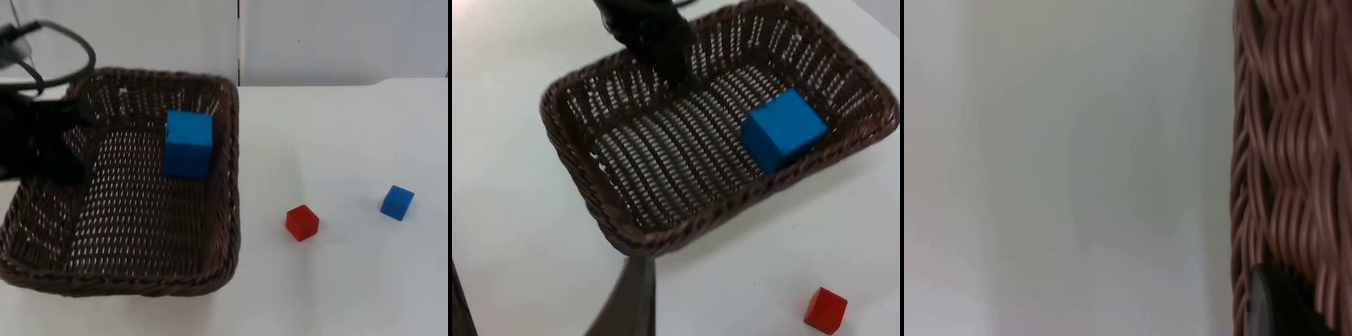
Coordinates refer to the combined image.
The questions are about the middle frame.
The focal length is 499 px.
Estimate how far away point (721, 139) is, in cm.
61.3
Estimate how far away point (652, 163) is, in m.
0.589
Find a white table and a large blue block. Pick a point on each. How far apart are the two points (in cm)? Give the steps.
White table: pixel (477, 74), depth ≈ 68.4 cm
Large blue block: pixel (782, 138), depth ≈ 53.3 cm
Difference across the image ≈ 38.3 cm
Depth difference = 68.4 − 53.3 = 15.1 cm
Distance = √(difference across the image² + depth difference²) = √(38.3² + 15.1²) = 41.2 cm
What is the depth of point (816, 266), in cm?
53.4
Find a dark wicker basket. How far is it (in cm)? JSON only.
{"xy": [649, 189], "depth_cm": 56.7}
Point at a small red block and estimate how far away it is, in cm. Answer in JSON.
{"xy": [826, 308], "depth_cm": 47.8}
